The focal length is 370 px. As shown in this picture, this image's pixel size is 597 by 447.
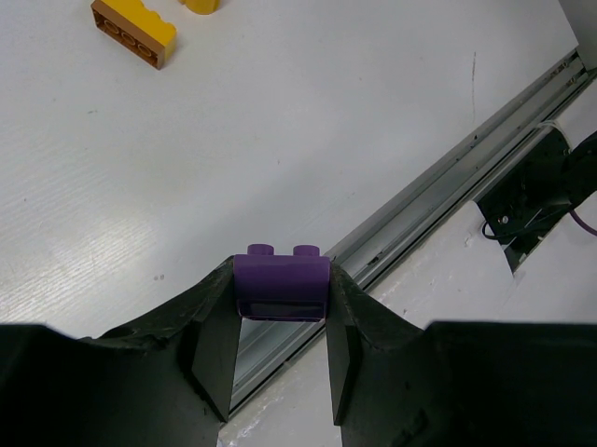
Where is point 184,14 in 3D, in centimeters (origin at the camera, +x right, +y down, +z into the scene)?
(-11.3, -21.0, 35.8)

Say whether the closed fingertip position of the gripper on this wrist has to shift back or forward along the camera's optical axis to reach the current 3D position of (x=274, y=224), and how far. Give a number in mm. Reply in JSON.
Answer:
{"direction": "forward", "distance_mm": 231}

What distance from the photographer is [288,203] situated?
1.269 feet

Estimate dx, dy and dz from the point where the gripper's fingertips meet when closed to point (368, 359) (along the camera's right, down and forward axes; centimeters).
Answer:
(1.7, 0.4, -9.2)

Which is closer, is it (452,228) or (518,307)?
(452,228)

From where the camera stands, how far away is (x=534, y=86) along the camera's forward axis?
0.540 meters

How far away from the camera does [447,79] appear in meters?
0.477

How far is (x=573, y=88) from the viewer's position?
57.9cm

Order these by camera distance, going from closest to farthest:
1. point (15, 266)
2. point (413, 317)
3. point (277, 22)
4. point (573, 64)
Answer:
point (15, 266), point (277, 22), point (413, 317), point (573, 64)

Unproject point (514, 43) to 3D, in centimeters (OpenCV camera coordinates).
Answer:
(31.4, -26.7, 52.7)

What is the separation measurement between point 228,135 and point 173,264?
137mm

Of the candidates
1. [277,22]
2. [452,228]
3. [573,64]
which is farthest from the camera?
[573,64]

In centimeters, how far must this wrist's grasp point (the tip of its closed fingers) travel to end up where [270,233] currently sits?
23.0

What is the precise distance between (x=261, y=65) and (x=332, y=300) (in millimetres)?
334

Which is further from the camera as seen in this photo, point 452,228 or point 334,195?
point 452,228

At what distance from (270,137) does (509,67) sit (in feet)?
1.261

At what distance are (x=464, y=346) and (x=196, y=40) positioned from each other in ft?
1.311

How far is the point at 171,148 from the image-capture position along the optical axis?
0.347 meters

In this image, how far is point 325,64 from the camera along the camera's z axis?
41.2cm

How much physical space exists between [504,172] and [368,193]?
215mm

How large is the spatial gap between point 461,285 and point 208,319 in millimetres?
434

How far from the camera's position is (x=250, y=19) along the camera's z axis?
0.383 m

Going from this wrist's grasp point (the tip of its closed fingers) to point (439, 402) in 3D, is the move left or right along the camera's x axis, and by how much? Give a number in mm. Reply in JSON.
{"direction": "right", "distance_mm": 21}

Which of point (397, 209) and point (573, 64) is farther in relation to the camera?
point (573, 64)

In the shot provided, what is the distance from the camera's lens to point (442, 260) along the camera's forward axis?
0.449 m

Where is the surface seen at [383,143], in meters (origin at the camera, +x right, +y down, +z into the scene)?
(0.101, -0.099, 0.435)

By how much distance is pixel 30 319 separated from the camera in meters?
0.299
